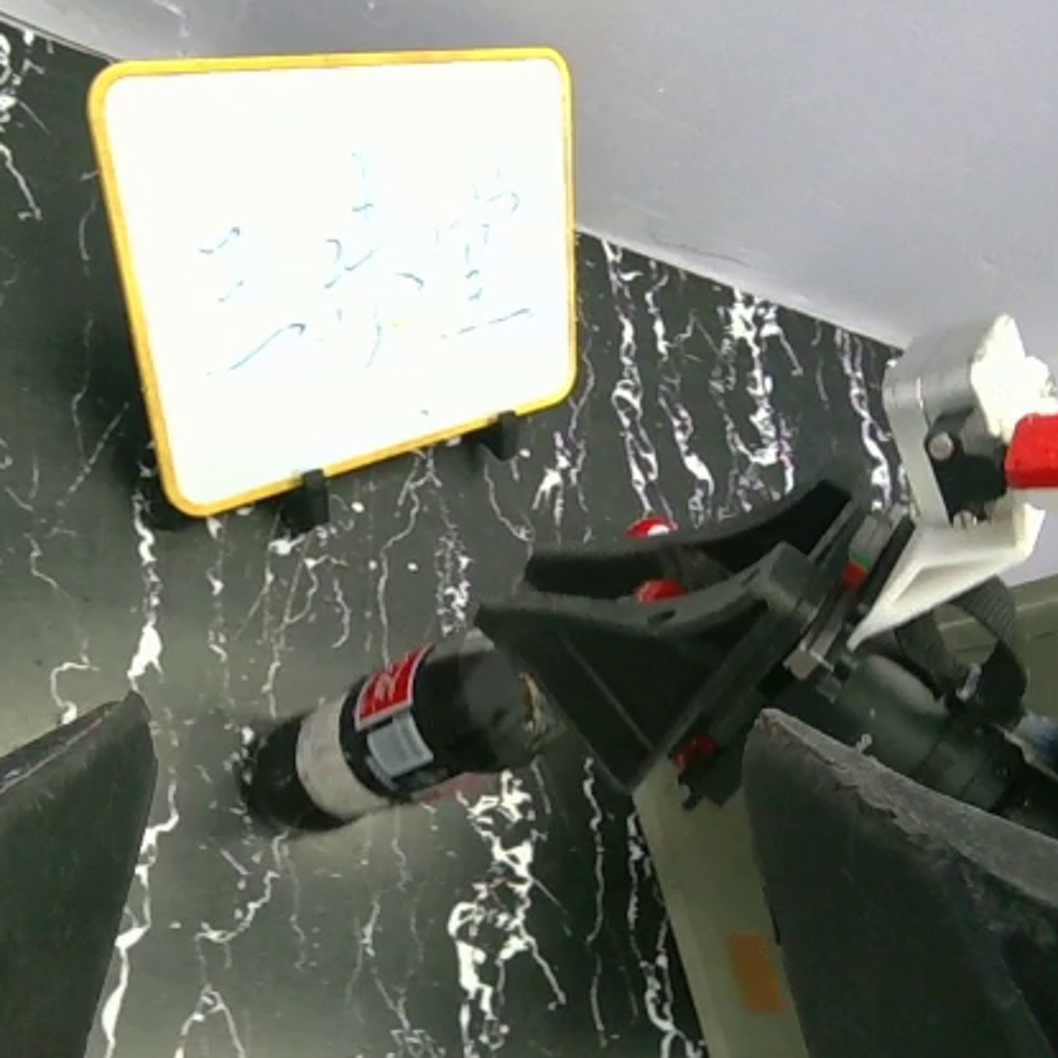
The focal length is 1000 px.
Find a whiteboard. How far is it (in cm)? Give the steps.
Position in the image: (347, 246)
Edges: (328, 58), (342, 471)
Apparent size = sqrt((342 - 328)**2 + (471 - 58)**2) = 413 px
Real size ~ 20.9 cm
Depth = focal length * real size / apparent size = 1000 * 20.9 / 413 = 50.6 cm
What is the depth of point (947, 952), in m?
0.08
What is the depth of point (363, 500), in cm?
60.1
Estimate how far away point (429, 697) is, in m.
0.40
